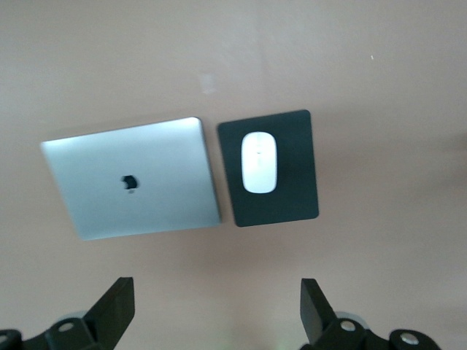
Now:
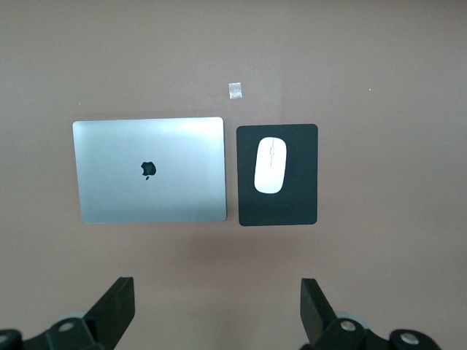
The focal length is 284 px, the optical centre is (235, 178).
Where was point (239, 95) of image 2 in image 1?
[213, 87]
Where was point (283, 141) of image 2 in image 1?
[270, 135]
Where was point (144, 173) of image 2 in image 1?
[127, 187]
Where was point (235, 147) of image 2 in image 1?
[218, 147]
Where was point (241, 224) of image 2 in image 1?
[239, 225]
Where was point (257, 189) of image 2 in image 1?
[248, 190]
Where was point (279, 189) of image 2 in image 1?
[272, 188]
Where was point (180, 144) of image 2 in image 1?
[157, 153]
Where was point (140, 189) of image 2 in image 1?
[127, 204]
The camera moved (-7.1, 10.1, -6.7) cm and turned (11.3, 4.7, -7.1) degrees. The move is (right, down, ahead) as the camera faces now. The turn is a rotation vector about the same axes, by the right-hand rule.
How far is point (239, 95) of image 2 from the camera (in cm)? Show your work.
In image 1: (213, 87)
Lens distortion: small
Corrected for the turn = (213, 87) rotated by (-11.3, -4.7, 7.1) degrees = (198, 142)
Parallax in y = 142 − 95 = 47 px
Pixels from centre = 142 − 178 = -36 px
Depth = (focal length × move down − pixels from centre × move ahead) ÷ parallax = (284 × 10.1 − (-36) × (-6.7)) ÷ 47 = (2868.4 − 241.2) ÷ 47 = 2627.2 ÷ 47 = 55.9 cm
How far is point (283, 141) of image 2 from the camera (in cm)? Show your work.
In image 1: (270, 135)
Lens distortion: small
Corrected for the turn = (270, 135) rotated by (-11.3, -4.7, 7.1) degrees = (248, 194)
Parallax in y = 194 − 141 = 53 px
Pixels from centre = 194 − 178 = 16 px
Depth = (focal length × move down − pixels from centre × move ahead) ÷ parallax = (284 × 10.1 − 16 × (-6.7)) ÷ 53 = (2868.4 − (-107.2)) ÷ 53 = 2975.6 ÷ 53 = 56.1 cm
